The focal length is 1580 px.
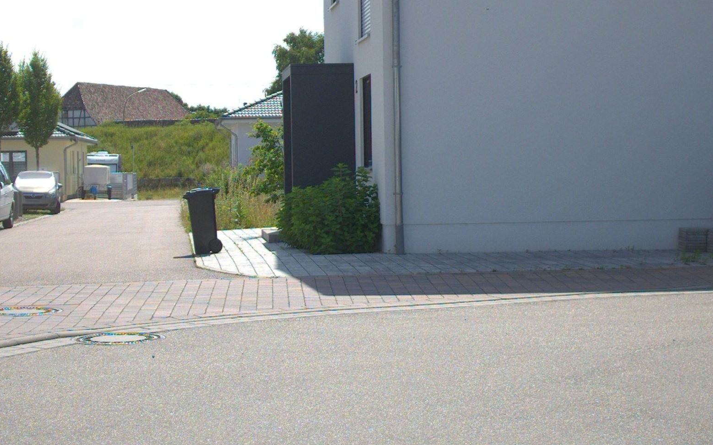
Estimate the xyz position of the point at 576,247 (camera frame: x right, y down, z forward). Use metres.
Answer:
(3.02, 0.34, 21.72)

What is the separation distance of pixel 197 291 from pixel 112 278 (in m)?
2.30

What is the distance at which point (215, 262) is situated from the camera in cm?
2098

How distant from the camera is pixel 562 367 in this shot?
11795mm

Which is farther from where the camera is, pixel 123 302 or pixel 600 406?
pixel 123 302

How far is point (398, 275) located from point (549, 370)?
7.06 meters

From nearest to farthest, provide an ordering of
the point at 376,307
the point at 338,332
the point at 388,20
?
the point at 338,332 < the point at 376,307 < the point at 388,20

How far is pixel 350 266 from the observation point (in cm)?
1947

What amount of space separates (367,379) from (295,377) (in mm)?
506

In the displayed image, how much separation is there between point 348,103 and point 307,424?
16.0 meters

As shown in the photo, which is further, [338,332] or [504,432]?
[338,332]

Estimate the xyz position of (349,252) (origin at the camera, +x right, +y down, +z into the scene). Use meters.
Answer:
(-0.10, 0.40, 21.64)

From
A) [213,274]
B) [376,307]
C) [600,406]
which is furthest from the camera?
[213,274]

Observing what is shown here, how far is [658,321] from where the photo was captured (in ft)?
47.5

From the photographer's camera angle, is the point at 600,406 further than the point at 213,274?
No

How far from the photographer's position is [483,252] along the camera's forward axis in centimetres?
2156

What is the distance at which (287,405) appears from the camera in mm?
9931

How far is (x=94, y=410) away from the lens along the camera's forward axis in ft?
31.4

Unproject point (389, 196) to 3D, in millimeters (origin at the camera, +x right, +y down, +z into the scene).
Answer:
(470, -369, 22385)

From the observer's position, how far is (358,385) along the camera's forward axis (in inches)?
421

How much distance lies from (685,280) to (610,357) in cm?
575

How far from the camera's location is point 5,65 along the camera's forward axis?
49.1 m

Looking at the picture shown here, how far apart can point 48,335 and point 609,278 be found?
7.27 metres
